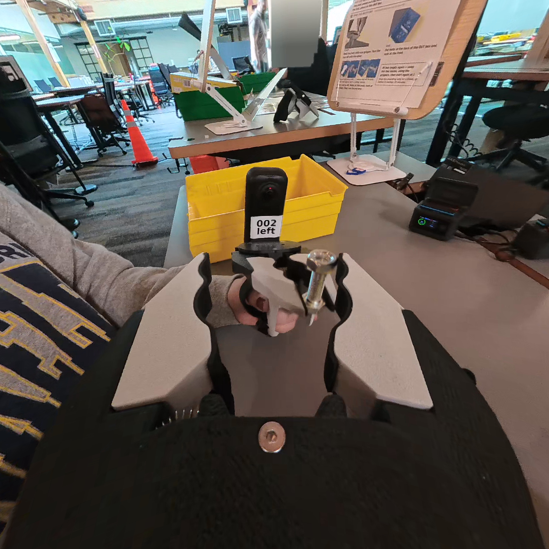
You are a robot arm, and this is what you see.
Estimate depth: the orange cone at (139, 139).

311.3 cm

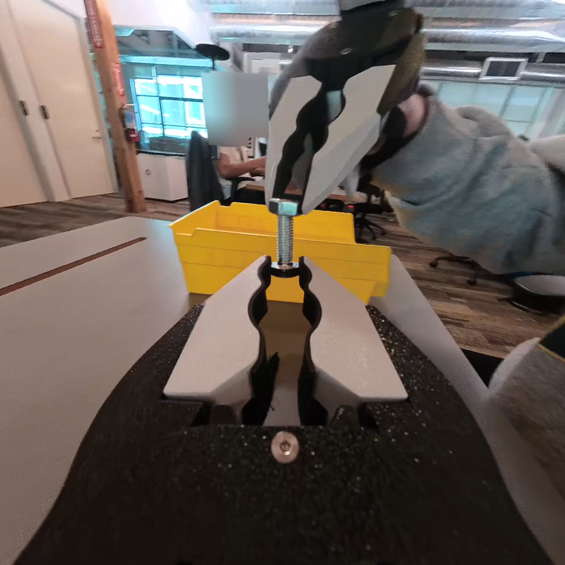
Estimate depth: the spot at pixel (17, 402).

18.6 cm

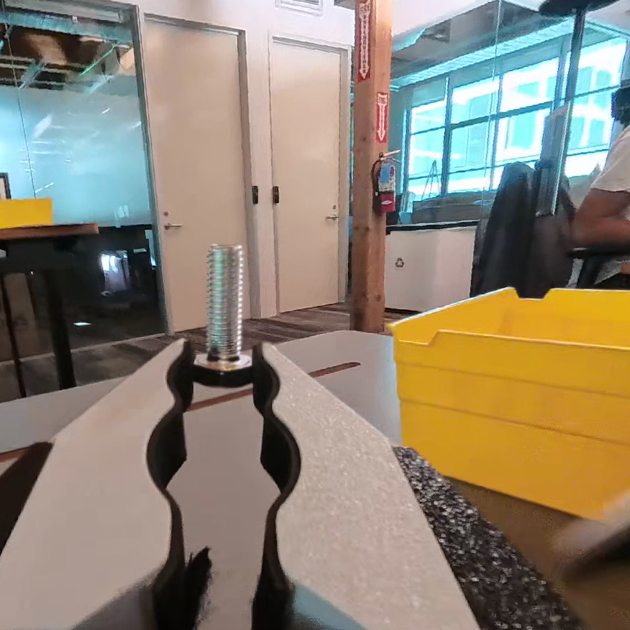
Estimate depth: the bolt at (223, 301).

13.1 cm

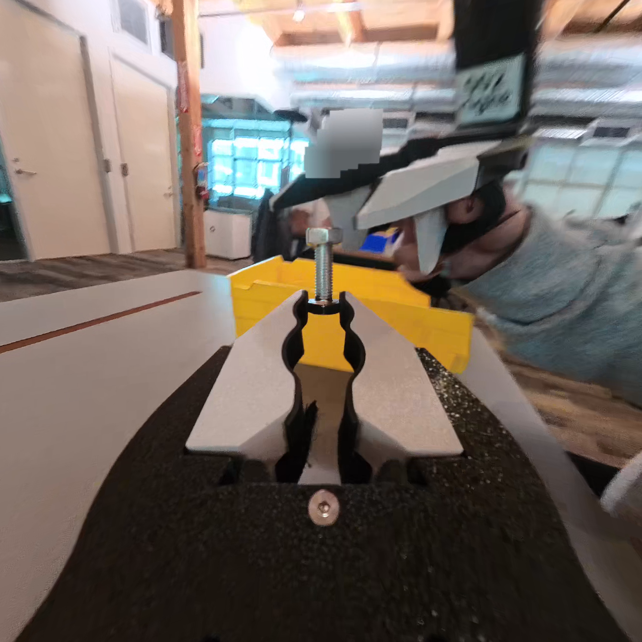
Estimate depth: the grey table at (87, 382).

26.8 cm

